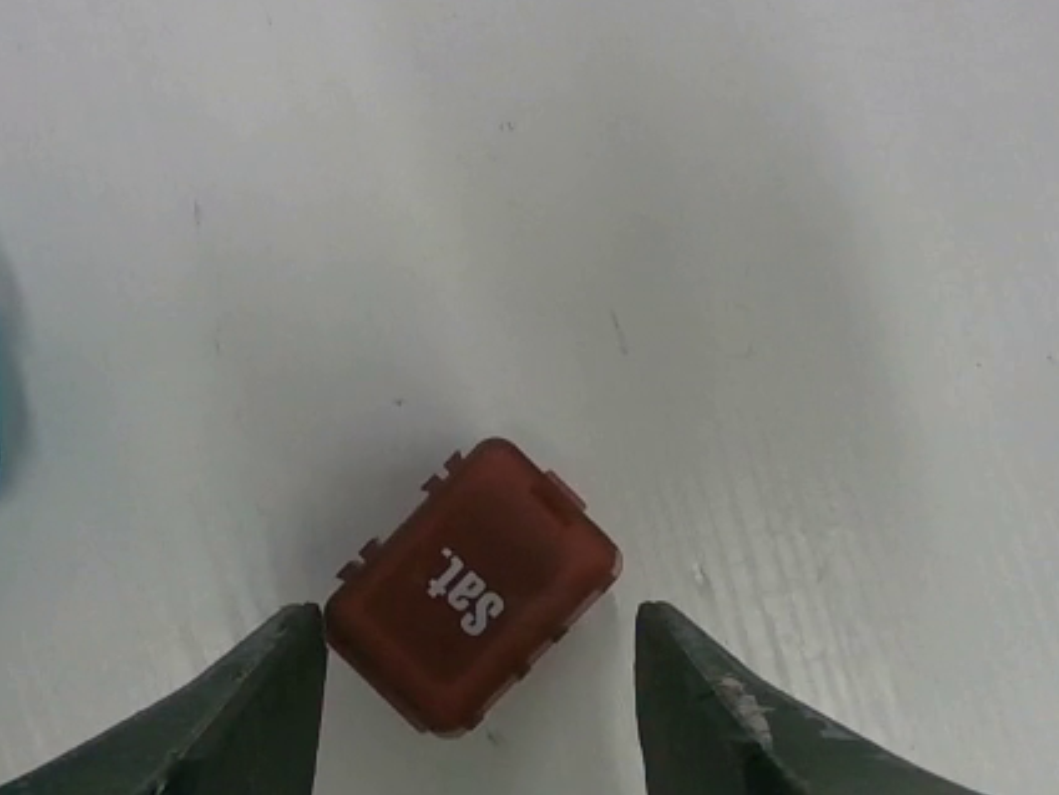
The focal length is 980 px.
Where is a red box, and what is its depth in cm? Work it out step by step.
Location: (444, 611)
Edge pixels: (373, 683), (564, 487)
Size in the image = sqrt((564 - 373)^2 + (683 - 487)^2) = 274 px
Real size: about 3.9 cm
Depth = focal length * real size / size in the image = 980 * 3.9 / 274 = 13.9 cm
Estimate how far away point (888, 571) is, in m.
0.16
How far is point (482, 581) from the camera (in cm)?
13.8
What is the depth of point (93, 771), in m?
0.09
